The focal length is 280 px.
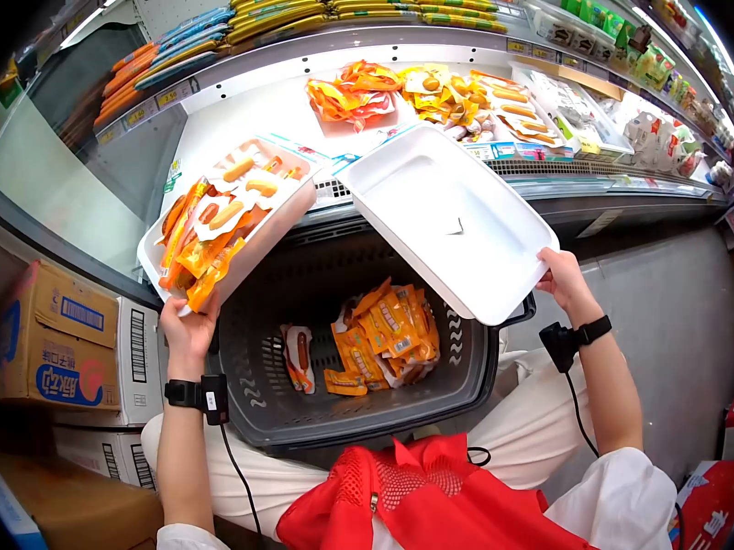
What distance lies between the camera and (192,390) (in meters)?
0.305

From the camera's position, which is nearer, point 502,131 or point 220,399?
point 220,399

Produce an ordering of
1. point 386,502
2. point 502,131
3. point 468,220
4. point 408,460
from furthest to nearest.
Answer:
point 502,131 → point 468,220 → point 408,460 → point 386,502

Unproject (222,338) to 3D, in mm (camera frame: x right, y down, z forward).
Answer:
(-271, 115, 469)

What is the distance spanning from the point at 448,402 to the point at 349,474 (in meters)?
0.198

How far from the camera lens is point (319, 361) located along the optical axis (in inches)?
29.61

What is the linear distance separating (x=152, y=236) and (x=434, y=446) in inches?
24.07

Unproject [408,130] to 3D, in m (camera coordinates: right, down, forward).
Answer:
(0.073, -0.258, 0.452)

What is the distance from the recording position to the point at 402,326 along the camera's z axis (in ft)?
2.058

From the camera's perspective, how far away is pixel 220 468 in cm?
28.2

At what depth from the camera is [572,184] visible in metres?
0.587

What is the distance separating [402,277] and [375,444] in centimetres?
39.6

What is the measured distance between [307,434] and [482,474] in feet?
0.875

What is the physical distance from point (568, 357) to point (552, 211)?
46.8 cm

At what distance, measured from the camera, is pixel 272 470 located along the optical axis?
0.323 m

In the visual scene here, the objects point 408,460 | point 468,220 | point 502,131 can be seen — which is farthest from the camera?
point 502,131

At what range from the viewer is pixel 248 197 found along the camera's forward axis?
412 mm

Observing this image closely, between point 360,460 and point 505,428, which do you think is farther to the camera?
point 505,428

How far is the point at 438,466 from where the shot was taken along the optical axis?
332mm

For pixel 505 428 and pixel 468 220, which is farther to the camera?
pixel 468 220

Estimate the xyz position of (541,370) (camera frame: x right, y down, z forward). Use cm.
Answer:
(32.2, 17.1, 42.8)

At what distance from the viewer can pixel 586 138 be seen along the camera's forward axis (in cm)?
52.3

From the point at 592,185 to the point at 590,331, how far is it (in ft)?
1.890
